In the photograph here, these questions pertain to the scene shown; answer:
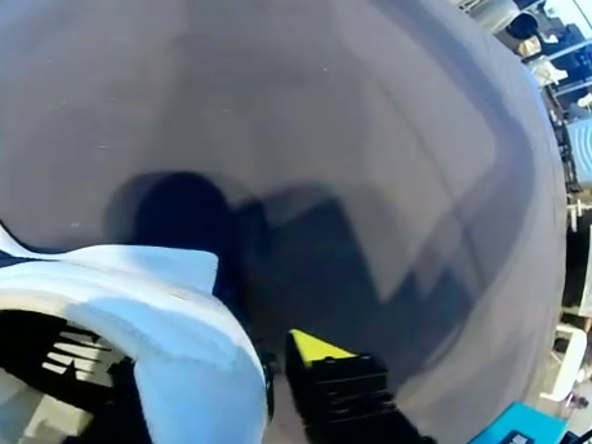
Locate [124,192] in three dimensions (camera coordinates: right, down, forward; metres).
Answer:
(-0.091, -0.016, 0.125)

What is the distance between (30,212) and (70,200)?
32 mm

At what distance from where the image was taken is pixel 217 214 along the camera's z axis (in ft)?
0.464

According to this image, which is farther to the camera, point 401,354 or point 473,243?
point 473,243

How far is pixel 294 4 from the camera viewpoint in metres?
0.169

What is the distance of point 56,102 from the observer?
10.9 cm

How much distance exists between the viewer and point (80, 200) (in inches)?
4.56

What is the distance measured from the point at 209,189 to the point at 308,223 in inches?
2.34

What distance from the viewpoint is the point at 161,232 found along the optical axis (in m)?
0.131

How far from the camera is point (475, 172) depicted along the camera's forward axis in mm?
221

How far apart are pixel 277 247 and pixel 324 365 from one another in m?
0.078

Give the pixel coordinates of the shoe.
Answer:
(188, 353)

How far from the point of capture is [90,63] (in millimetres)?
117

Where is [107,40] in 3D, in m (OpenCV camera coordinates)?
(-0.120, -0.126, 0.121)

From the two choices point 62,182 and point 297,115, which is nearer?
point 62,182

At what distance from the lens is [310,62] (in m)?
0.167

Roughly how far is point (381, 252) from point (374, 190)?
41 millimetres

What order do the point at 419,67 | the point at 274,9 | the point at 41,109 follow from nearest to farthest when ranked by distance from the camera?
the point at 41,109 → the point at 274,9 → the point at 419,67
